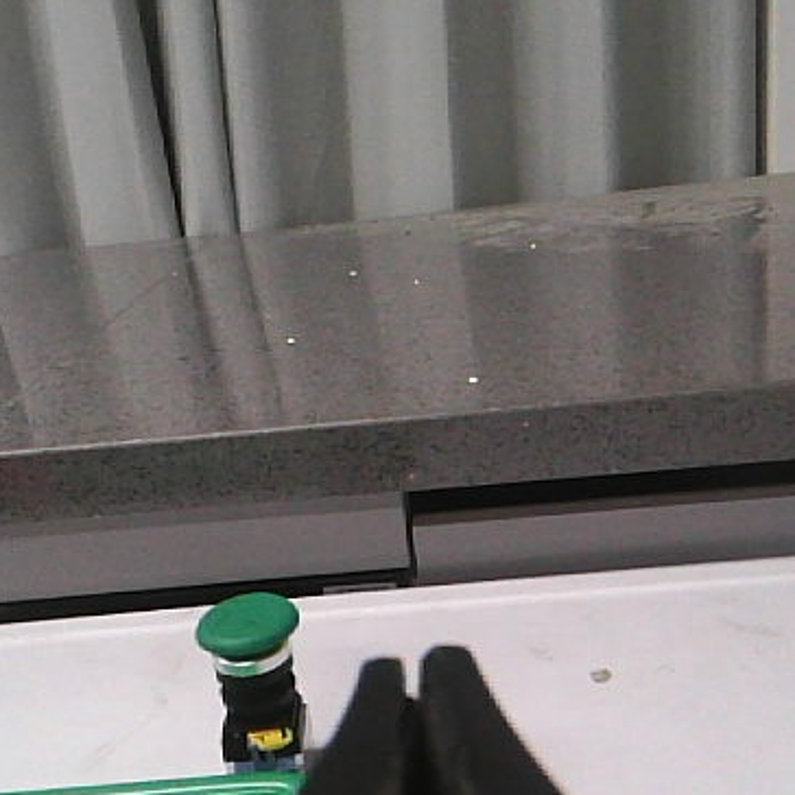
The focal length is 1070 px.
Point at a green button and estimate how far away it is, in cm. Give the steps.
Position in the image: (245, 627)
Endpoints: (199, 625), (295, 625)
Apparent size = 295 - 199 = 96 px
Actual size ≈ 3.6 cm
Depth = focal length × actual size / apparent size = 1070 × 3.6 / 96 = 40.1 cm
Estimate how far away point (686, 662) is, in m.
0.477
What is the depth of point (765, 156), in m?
1.085
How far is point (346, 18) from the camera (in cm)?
109.2
